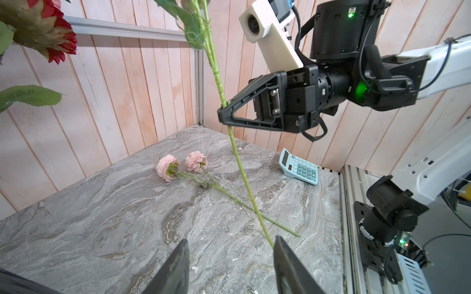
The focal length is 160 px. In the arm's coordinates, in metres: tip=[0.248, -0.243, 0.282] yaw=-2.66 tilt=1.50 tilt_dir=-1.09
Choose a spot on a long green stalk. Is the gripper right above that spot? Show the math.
Long green stalk: at (205, 26)
Where the gripper would land: below the image
Error right in the image ≈ -0.029 m
Error up in the image ≈ 0.129 m
Image right, in the arm's axes = (cos(yaw), sin(yaw)) = (cos(-2.66), sin(-2.66)) = (-0.886, -0.463)
Image up, in the arm's axes = (-sin(yaw), cos(yaw)) = (0.463, -0.886)
Move = error right × image right + error up × image up = -0.029 × (-0.886, -0.463) + 0.129 × (0.463, -0.886) = (0.085, -0.101) m
Goal = tip + move = (0.248, -0.243) + (0.085, -0.101) = (0.333, -0.344) m
Length of the move = √(0.085² + (-0.101)²) = 0.132 m
Lined up (within 0.02 m)? 0.132 ≥ 0.02, so no
